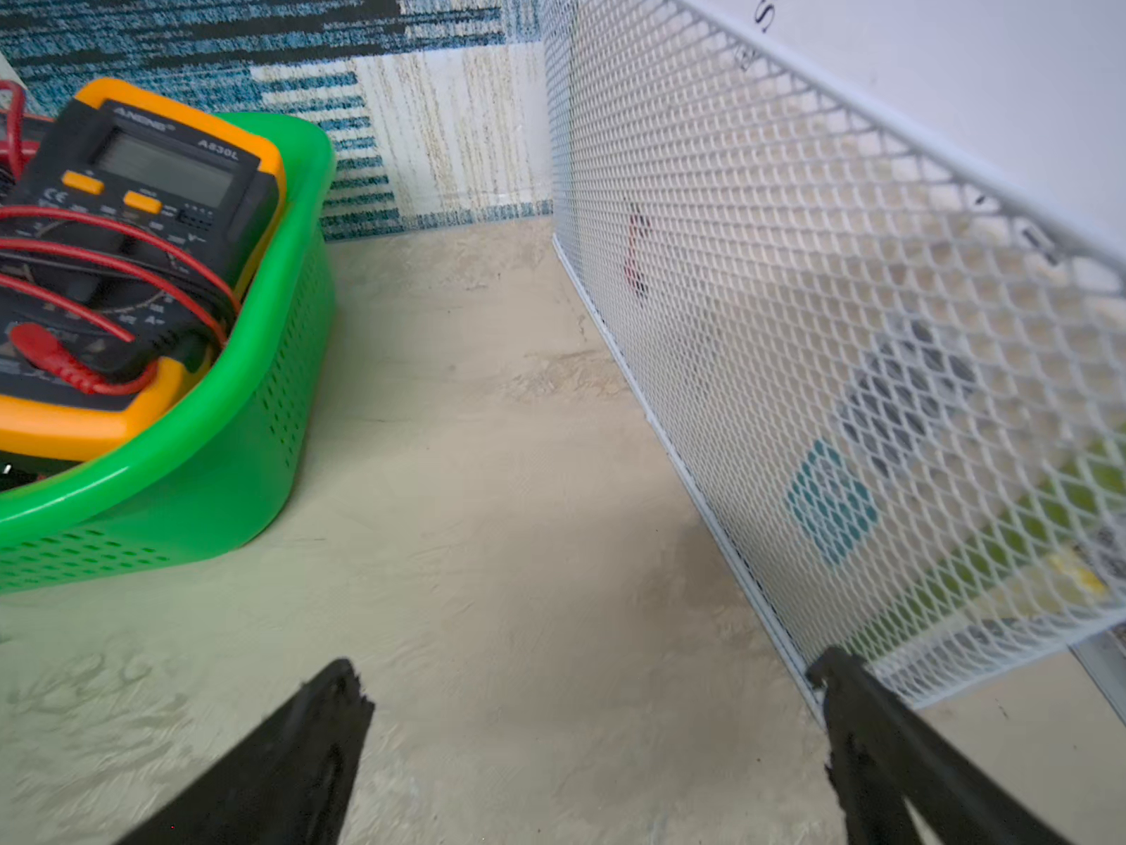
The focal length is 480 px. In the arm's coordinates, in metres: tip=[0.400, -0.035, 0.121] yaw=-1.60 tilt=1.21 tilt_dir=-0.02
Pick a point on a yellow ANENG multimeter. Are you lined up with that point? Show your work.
Yellow ANENG multimeter: pixel (150, 191)
Going straight down, the gripper lands at: (596, 779)
Offset right in the image ≈ -0.172 m
Offset up in the image ≈ 0.155 m
Image right, in the arm's axes = (cos(yaw), sin(yaw)) = (cos(-1.60), sin(-1.60)) = (-0.029, -1.000)
Image up, in the arm's axes = (-sin(yaw), cos(yaw)) = (1.000, -0.029)
Move = offset right · image right + offset up · image up = -0.172 · (-0.029, -1.000) + 0.155 · (1.000, -0.029) = (0.160, 0.168) m
Goal = tip + move = (0.400, -0.035) + (0.160, 0.168) = (0.560, 0.133) m
Length of the move = √(0.160² + 0.168²) = 0.232 m
Lined up (within 0.02 m)? 0.232 ≥ 0.02, so no
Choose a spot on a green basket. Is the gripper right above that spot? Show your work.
Green basket: pixel (187, 491)
Going straight down, the gripper lands at: (596, 779)
Offset right in the image ≈ -0.153 m
Offset up in the image ≈ 0.073 m
Image right, in the arm's axes = (cos(yaw), sin(yaw)) = (cos(-1.60), sin(-1.60)) = (-0.029, -1.000)
Image up, in the arm's axes = (-sin(yaw), cos(yaw)) = (1.000, -0.029)
Move = offset right · image right + offset up · image up = -0.153 · (-0.029, -1.000) + 0.073 · (1.000, -0.029) = (0.077, 0.151) m
Goal = tip + move = (0.400, -0.035) + (0.077, 0.151) = (0.477, 0.116) m
Length of the move = √(0.077² + 0.151²) = 0.169 m
Lined up (within 0.02 m)? 0.169 ≥ 0.02, so no
